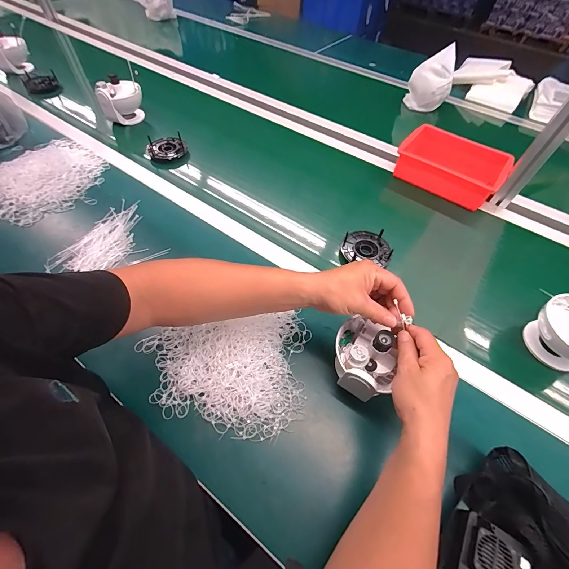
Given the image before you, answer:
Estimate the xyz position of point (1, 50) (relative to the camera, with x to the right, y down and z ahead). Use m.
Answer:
(-0.908, -0.752, 0.923)

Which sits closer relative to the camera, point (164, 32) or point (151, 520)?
point (151, 520)

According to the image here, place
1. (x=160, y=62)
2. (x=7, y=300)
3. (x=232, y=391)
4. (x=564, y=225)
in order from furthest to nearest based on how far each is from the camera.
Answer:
(x=160, y=62) → (x=564, y=225) → (x=232, y=391) → (x=7, y=300)

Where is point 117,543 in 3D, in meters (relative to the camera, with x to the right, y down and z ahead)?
(-0.121, 0.187, 0.209)

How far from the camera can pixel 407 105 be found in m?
0.955

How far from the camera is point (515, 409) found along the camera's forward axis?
432 mm

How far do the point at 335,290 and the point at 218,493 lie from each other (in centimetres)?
30.3

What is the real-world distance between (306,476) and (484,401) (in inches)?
11.53

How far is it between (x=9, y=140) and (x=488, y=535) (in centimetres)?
121.1

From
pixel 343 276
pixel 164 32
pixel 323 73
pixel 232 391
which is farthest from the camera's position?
pixel 323 73

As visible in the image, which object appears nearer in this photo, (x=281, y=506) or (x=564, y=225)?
(x=281, y=506)

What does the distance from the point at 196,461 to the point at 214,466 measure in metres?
0.026

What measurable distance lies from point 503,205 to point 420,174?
0.679ft

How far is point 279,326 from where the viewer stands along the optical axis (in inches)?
18.98

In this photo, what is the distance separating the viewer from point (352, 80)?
5.524ft

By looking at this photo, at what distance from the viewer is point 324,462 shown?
1.301 ft

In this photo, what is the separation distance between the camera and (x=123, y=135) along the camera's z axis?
0.843 meters

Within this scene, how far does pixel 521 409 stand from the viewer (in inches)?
16.91

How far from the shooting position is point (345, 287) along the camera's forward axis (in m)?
0.362

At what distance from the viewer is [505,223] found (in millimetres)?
665

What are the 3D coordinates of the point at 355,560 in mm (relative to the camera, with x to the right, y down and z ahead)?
(69, 270, 282)

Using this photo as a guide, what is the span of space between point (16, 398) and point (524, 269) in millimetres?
780

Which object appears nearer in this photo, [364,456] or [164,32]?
[364,456]
